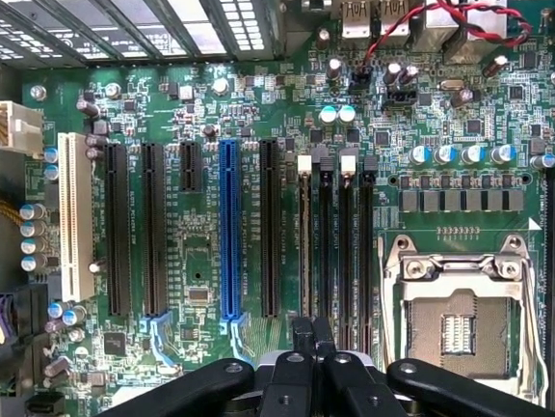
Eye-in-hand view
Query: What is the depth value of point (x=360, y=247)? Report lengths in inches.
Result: About 7.5 inches.
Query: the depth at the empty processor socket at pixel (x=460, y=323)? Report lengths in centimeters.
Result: I'd say 18.9 centimeters.
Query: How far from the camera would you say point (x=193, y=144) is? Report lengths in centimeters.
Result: Estimated at 19.3 centimeters.
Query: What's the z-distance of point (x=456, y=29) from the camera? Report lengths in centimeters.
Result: I'd say 16.8 centimeters.
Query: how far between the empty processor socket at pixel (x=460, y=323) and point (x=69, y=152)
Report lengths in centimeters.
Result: Around 21.5 centimeters.
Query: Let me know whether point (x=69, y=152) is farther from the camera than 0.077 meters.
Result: yes
